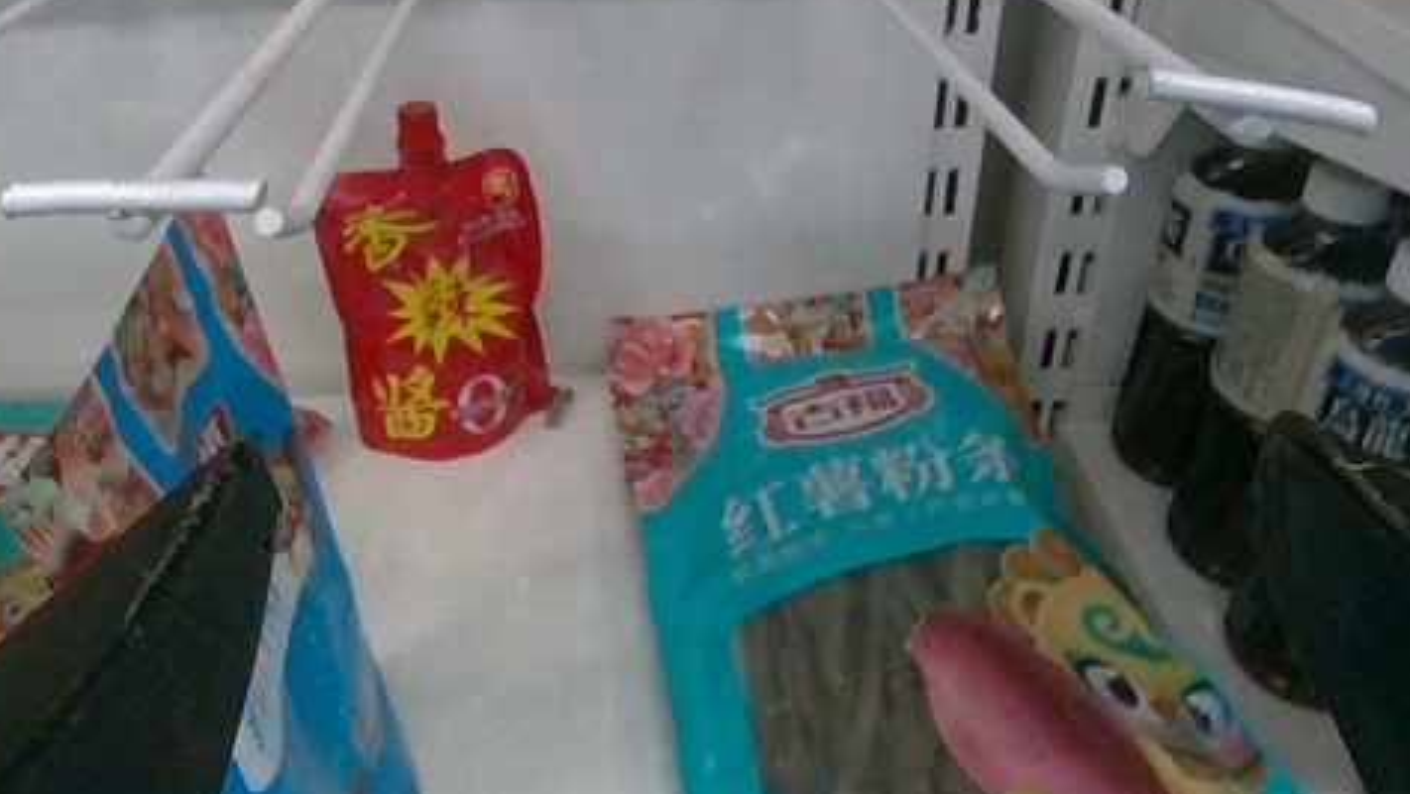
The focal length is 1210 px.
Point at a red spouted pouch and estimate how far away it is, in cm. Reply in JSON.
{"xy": [441, 316], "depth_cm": 54.0}
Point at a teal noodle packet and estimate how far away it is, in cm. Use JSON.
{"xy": [941, 643], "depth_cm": 41.0}
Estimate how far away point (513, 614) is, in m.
0.486
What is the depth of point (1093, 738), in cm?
38.2
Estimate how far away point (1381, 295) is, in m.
0.449
